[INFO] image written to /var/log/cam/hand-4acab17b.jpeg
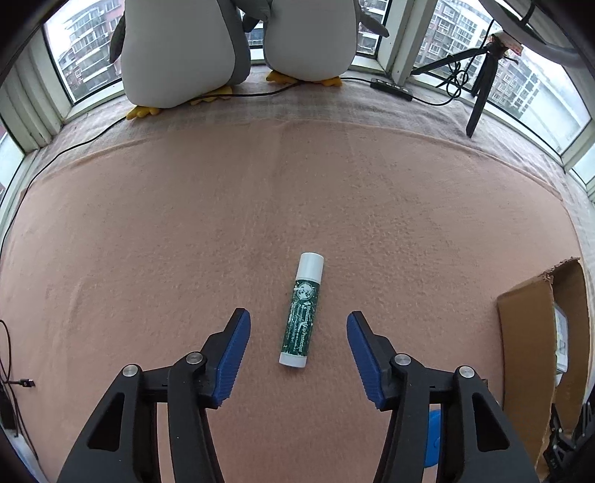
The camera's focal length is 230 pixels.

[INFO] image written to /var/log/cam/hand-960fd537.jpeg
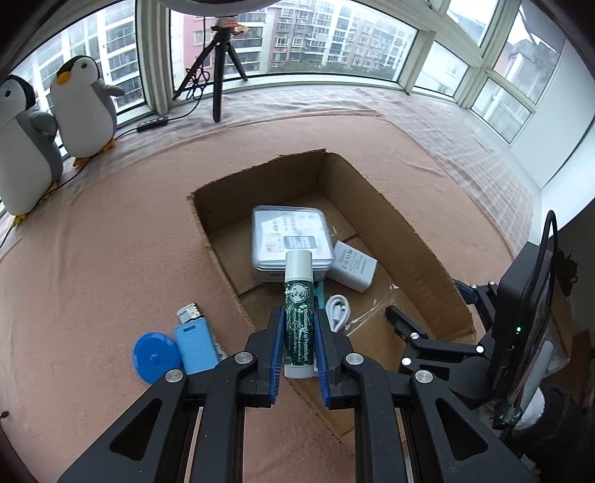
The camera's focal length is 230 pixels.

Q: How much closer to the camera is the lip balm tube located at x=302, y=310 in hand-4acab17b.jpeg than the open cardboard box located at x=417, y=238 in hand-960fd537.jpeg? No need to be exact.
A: 3 inches
